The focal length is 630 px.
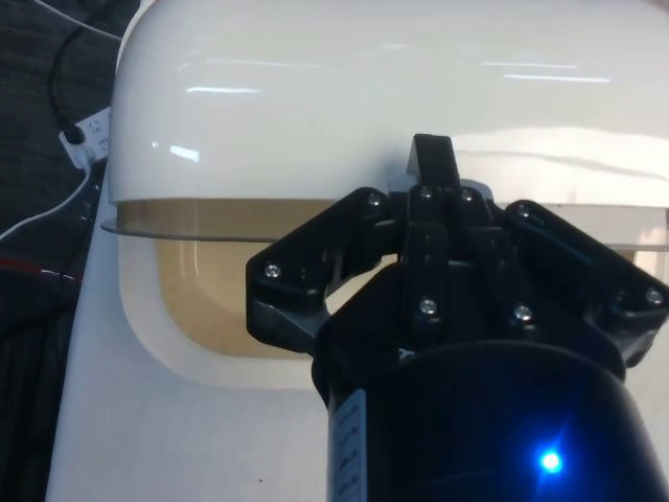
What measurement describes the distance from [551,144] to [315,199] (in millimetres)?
110

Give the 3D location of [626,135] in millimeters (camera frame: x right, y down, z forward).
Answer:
(130, -57, 287)

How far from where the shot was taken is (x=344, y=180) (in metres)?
0.278

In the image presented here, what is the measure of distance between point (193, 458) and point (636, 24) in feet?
1.526

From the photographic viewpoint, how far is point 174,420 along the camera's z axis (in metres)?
0.555

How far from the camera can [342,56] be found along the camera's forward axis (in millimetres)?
281

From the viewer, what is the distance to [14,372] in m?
1.090

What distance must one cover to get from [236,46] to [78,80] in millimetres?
1161

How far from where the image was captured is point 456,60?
0.930ft

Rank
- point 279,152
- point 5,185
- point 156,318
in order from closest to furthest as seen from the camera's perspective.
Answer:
point 279,152
point 156,318
point 5,185

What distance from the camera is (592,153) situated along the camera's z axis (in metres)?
0.287

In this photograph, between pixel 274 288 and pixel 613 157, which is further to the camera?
pixel 613 157

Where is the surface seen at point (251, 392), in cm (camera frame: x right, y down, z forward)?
(-7.4, 11.4, 55.4)

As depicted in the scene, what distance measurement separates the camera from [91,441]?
555 millimetres

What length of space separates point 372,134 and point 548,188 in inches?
3.27

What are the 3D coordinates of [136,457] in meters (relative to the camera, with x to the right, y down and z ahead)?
(-0.174, 0.170, 0.556)

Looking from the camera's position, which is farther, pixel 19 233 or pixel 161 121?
pixel 19 233

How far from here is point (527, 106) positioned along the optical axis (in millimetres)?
287

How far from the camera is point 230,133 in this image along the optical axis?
0.908 feet

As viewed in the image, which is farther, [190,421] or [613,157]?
[190,421]

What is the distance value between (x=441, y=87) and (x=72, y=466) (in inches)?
18.27

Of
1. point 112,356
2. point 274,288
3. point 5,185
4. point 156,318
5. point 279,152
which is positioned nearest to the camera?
point 274,288

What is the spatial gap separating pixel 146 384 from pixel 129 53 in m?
0.333
